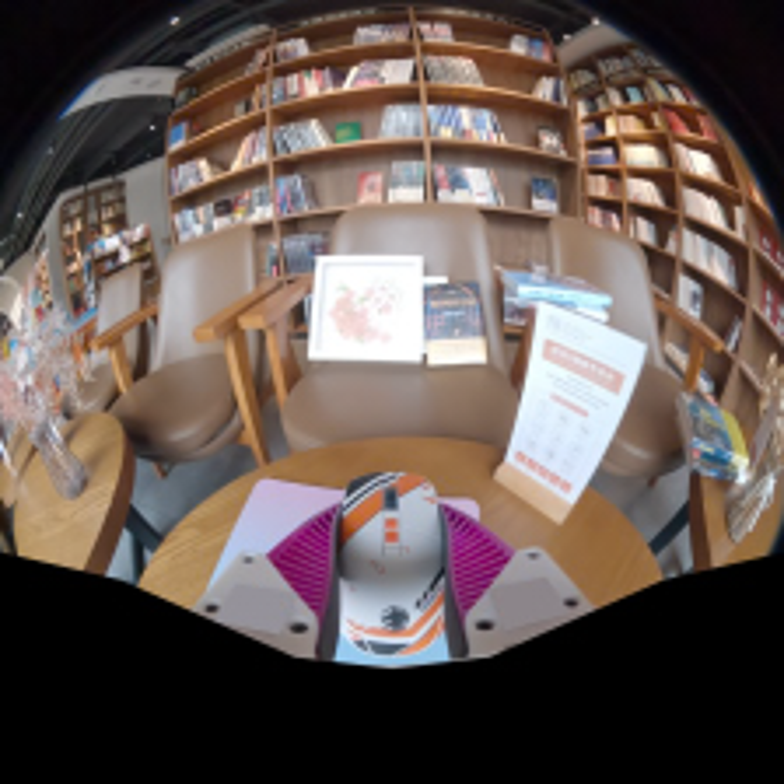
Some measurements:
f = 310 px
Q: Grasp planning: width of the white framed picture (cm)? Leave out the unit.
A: 28.5
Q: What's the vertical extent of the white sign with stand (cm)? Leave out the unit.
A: 20.5
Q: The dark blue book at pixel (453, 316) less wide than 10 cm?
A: No
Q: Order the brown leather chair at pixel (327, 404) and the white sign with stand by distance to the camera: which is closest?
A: white sign with stand
